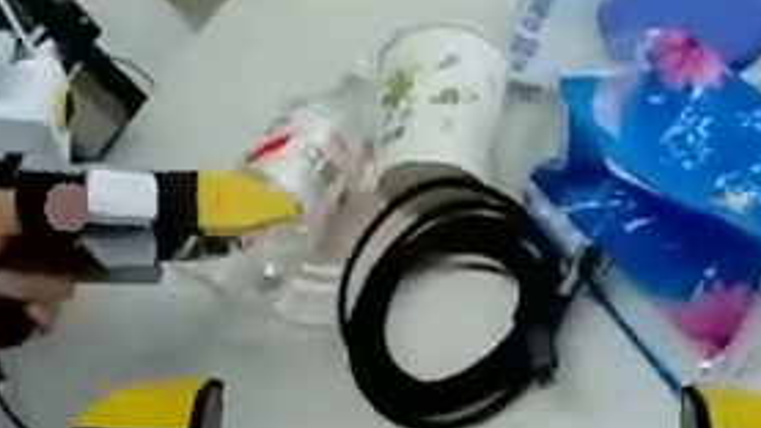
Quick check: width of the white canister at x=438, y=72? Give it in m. 0.057
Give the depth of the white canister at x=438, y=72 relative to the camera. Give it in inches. 10.8
